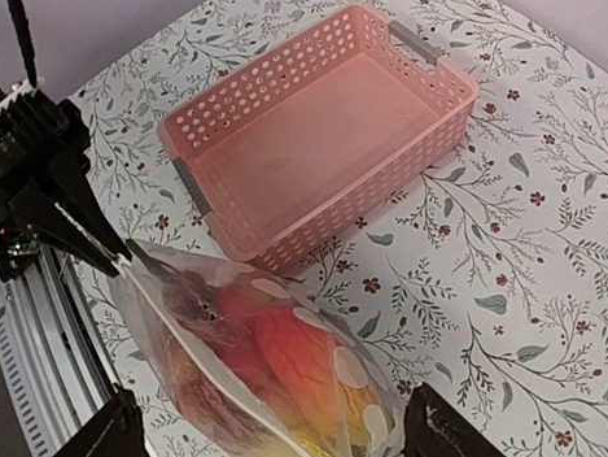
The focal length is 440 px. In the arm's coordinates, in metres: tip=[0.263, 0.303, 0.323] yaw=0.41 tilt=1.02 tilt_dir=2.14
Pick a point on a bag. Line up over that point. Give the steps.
Bag: pixel (262, 370)
Going straight down, the gripper lands at: (344, 418)
Gap right in the image ~ -0.043 m
Gap up in the image ~ 0.030 m
Image right, in the arm's axes = (cos(yaw), sin(yaw)) = (cos(0.41), sin(0.41)) = (0.917, 0.399)
Image up, in the arm's axes = (-sin(yaw), cos(yaw)) = (-0.399, 0.917)
Move = gap right * image right + gap up * image up = -0.043 * (0.917, 0.399) + 0.030 * (-0.399, 0.917) = (-0.051, 0.010) m
New position = tip + move = (0.263, 0.303) + (-0.051, 0.010) = (0.212, 0.313) m
Distance to move = sqrt((-0.051)**2 + 0.010**2) = 0.052 m
Lined up before moving (within 0.02 m)? 0.052 >= 0.02, so no
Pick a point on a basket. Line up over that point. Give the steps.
Basket: pixel (300, 140)
Going straight down, the gripper lands at: (344, 418)
Gap right in the image ~ -0.041 m
Gap up in the image ~ 0.312 m
Image right, in the arm's axes = (cos(yaw), sin(yaw)) = (cos(0.41), sin(0.41)) = (0.917, 0.399)
Image up, in the arm's axes = (-sin(yaw), cos(yaw)) = (-0.399, 0.917)
Move = gap right * image right + gap up * image up = -0.041 * (0.917, 0.399) + 0.312 * (-0.399, 0.917) = (-0.162, 0.270) m
New position = tip + move = (0.263, 0.303) + (-0.162, 0.270) = (0.101, 0.573) m
Distance to move = sqrt((-0.162)**2 + 0.270**2) = 0.315 m
Lined up before moving (within 0.02 m)? 0.315 >= 0.02, so no
